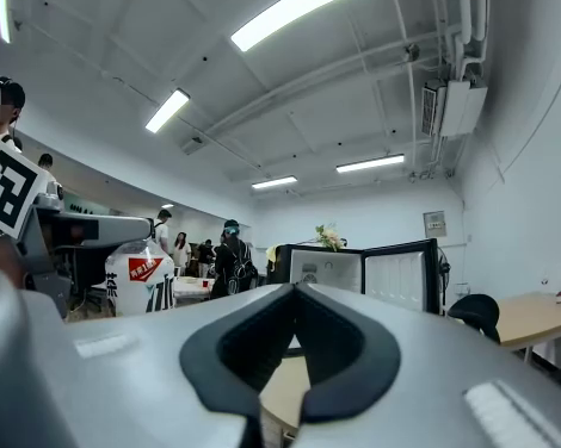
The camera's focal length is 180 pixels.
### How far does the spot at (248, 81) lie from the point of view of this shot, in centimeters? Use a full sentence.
The distance between the lens and the spot at (248, 81) is 219.1cm.

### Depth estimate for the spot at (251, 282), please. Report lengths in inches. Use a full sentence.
The spot at (251, 282) has a depth from the camera of 77.9in.

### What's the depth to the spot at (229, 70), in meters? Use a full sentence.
From the lens, the spot at (229, 70) is about 2.014m away.

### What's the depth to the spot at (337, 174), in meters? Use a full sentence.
In camera coordinates, the spot at (337, 174) has a depth of 4.288m.

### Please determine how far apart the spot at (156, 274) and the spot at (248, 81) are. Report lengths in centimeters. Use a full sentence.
The distance of the spot at (156, 274) from the spot at (248, 81) is about 299.2cm.

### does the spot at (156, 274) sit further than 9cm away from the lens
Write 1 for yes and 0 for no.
1

